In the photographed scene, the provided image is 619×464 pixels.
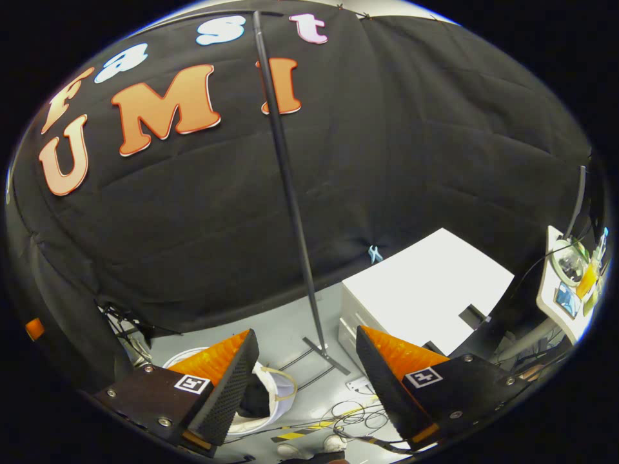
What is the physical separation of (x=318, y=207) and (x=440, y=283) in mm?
674

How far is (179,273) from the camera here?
819 millimetres

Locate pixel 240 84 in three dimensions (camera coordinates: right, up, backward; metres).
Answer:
(-0.235, 0.598, -0.518)

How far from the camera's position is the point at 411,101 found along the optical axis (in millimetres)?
738

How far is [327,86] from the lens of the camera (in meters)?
0.670

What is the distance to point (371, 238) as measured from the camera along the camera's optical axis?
4.436ft

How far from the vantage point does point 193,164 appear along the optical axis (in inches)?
24.17

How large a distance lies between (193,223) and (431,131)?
1190 mm

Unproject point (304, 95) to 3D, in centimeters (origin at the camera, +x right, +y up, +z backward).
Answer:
(-1.1, 62.6, -66.0)

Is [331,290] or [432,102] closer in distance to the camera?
[432,102]

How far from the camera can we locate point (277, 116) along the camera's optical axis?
27.0 centimetres

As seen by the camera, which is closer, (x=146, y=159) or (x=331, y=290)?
(x=146, y=159)

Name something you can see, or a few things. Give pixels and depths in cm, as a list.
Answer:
- rack pole (288, 187): 34.1 cm
- white cabinet (427, 290): 53.2 cm

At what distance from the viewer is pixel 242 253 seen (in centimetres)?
94.0

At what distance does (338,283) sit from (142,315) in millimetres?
1288

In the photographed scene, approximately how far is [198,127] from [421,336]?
0.991 m

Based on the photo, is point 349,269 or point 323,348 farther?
point 349,269

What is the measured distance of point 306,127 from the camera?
74.7 centimetres
